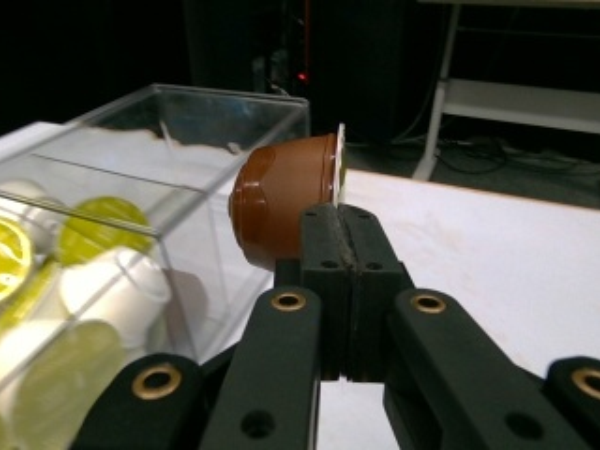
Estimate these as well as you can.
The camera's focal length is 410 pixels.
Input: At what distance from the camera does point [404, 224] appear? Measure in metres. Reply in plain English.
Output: 0.376 m or so.
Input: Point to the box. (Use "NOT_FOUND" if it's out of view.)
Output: [137, 152]
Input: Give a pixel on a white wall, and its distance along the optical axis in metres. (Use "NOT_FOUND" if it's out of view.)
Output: NOT_FOUND
